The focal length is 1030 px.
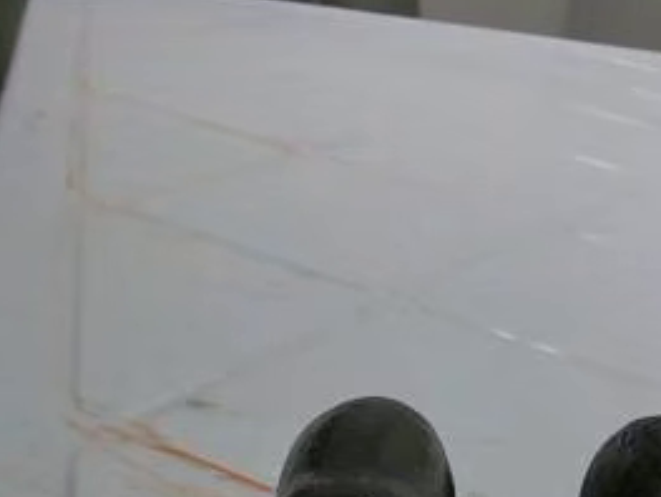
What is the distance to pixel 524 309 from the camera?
0.336m

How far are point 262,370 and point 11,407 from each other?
65 millimetres

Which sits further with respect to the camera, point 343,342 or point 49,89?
point 49,89

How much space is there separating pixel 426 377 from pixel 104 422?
0.294 ft

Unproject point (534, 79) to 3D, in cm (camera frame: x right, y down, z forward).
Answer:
(14.0, -11.5, 70.1)

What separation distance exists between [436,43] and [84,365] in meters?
0.535

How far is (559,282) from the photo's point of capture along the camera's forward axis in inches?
14.32

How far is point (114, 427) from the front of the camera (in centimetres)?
24.5

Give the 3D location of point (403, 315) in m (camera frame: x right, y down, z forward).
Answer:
(0.023, 0.021, 0.321)

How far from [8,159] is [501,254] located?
0.192m

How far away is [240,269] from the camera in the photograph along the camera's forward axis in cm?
34.0

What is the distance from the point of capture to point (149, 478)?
0.750ft

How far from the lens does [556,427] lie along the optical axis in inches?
10.52

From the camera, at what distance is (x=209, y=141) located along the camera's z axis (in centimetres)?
46.9

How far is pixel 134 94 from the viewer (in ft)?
1.712

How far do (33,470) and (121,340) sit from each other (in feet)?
0.211

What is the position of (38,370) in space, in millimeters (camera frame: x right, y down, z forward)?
(-74, 32, 267)

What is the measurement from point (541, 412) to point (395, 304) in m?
0.071

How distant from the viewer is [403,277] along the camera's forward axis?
0.349m
